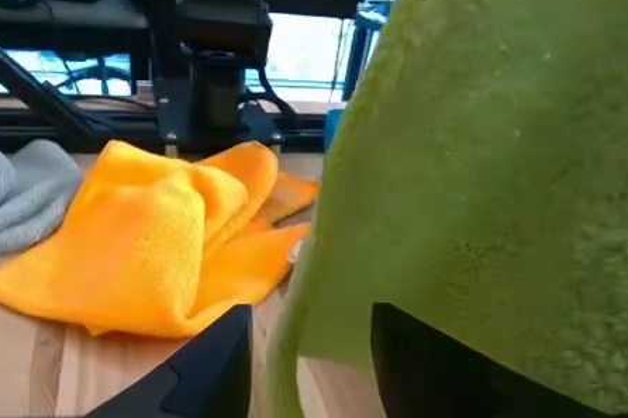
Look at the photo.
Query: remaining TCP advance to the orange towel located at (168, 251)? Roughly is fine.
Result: approx. 16 centimetres
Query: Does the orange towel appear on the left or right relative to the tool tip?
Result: left
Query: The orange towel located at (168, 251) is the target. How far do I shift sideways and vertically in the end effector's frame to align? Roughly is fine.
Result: 7 centimetres left, then 4 centimetres down
